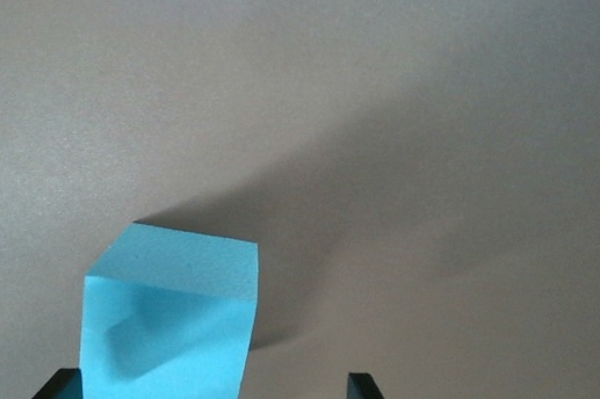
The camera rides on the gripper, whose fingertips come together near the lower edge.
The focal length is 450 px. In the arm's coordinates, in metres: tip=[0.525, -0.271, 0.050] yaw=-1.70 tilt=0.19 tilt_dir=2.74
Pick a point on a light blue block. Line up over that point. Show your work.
Light blue block: pixel (168, 336)
Spot straight below the gripper: (215, 395)
Gap right in the image ≈ -0.014 m
Gap up in the image ≈ 0.025 m
Image right, in the arm's axes = (cos(yaw), sin(yaw)) = (cos(-1.70), sin(-1.70)) = (-0.129, -0.992)
Image up, in the arm's axes = (-sin(yaw), cos(yaw)) = (0.992, -0.129)
Move = gap right · image right + gap up · image up = -0.014 · (-0.129, -0.992) + 0.025 · (0.992, -0.129) = (0.027, 0.011) m
Target = tip + move = (0.525, -0.271) + (0.027, 0.011) = (0.552, -0.260) m
Distance to move = √(0.027² + 0.011²) = 0.029 m
Lined up before the move (within 0.02 m)? 0.029 ≥ 0.02, so no
